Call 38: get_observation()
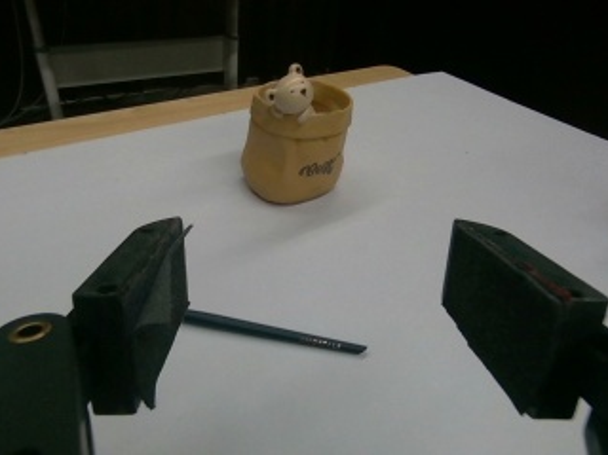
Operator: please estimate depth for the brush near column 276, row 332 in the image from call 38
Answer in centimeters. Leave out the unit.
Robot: 23.6
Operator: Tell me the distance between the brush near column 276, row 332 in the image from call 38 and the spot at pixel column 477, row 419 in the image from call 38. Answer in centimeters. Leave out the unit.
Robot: 11.4
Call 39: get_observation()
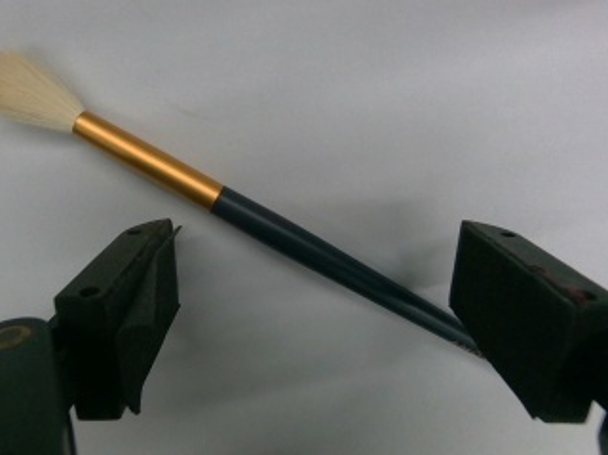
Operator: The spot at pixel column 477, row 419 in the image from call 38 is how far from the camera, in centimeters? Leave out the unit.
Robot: 21.8
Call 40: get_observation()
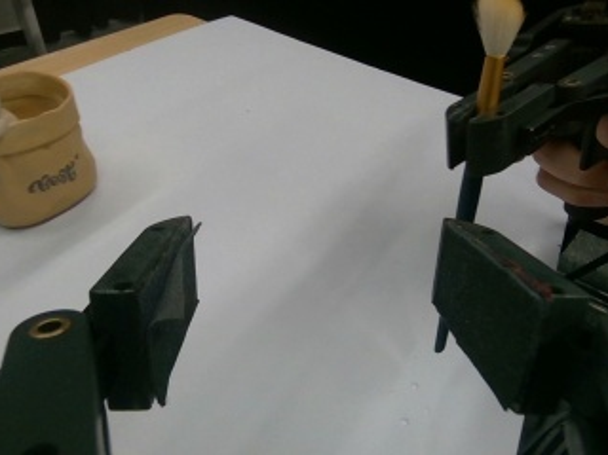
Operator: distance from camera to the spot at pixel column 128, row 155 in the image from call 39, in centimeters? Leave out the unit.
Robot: 9.5
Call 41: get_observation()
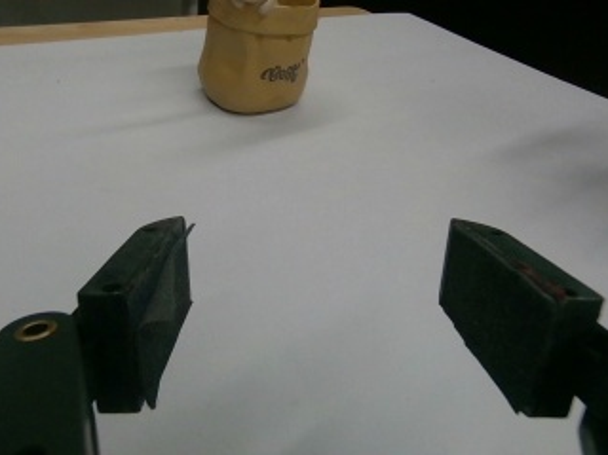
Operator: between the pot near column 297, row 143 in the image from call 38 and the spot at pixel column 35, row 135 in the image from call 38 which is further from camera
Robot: spot at pixel column 35, row 135 in the image from call 38
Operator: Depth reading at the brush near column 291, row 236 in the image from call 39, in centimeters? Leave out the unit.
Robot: 10.3
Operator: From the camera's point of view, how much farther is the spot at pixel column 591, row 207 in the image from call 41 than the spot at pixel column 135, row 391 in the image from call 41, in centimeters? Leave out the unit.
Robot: 24.9
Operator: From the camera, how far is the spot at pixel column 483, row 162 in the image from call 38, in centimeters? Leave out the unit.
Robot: 44.5
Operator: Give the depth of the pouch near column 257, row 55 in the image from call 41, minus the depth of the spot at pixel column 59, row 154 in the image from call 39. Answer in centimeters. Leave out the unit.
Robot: 18.7
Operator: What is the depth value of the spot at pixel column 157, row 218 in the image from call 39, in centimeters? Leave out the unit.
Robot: 10.1
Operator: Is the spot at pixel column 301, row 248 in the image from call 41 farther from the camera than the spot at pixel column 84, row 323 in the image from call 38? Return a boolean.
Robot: True
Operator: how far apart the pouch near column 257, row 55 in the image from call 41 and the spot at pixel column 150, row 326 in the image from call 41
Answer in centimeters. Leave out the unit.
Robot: 25.0
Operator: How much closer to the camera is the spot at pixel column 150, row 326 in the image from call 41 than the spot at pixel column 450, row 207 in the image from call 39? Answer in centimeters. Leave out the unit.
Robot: 4.0
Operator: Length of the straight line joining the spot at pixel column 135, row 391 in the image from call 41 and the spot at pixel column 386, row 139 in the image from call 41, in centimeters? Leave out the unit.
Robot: 29.6
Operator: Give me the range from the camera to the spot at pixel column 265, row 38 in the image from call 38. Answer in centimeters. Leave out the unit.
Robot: 218.4
